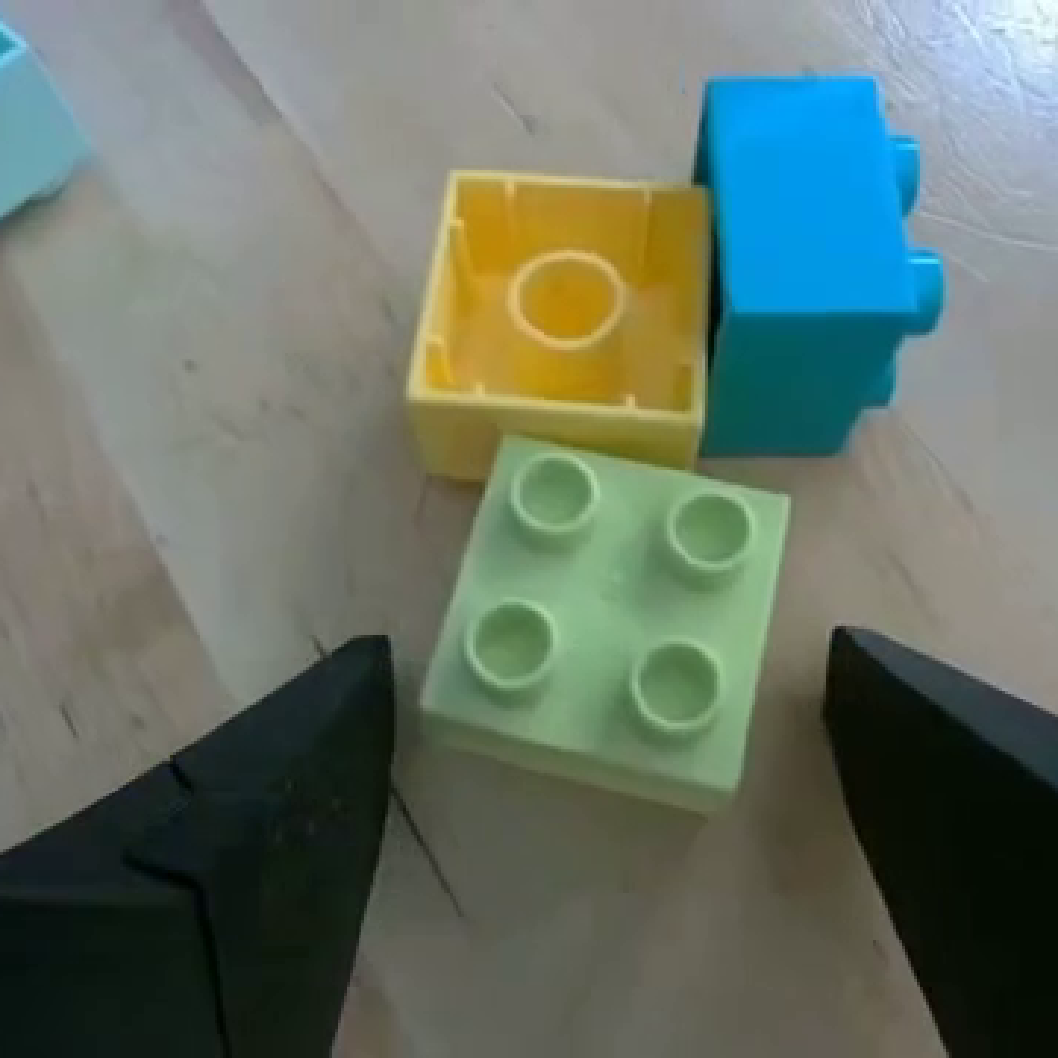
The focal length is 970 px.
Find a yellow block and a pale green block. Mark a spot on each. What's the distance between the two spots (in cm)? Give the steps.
Yellow block: pixel (559, 321), depth ≈ 11.3 cm
Pale green block: pixel (609, 621), depth ≈ 9.5 cm
Difference across the image ≈ 3.4 cm
Depth difference = 11.3 - 9.5 = 1.8 cm
Total distance = sqrt(difference across the image^2 + depth difference^2) = sqrt(3.4^2 + 1.8^2) = 3.8 cm
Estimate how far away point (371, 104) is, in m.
0.15
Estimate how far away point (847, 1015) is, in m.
0.10
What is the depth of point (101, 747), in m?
0.11
